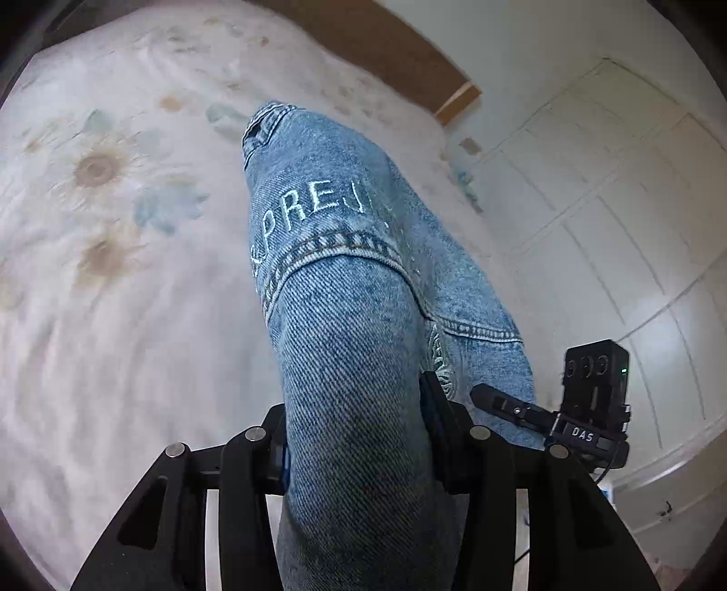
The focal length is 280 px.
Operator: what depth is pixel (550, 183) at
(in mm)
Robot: 1345 millimeters
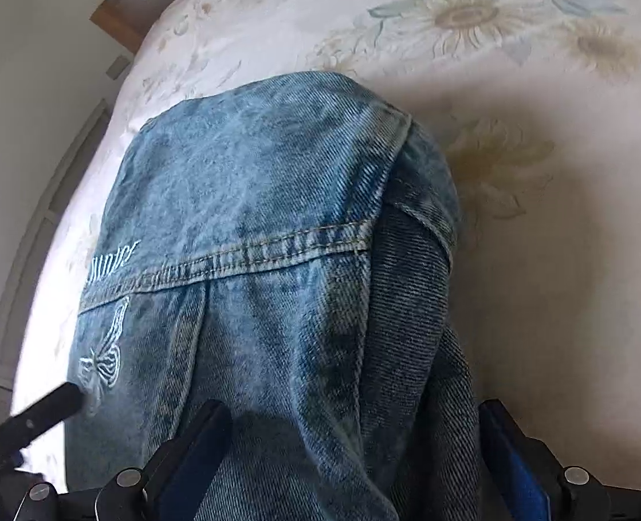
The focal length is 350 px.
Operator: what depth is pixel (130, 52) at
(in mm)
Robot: 1415 millimeters
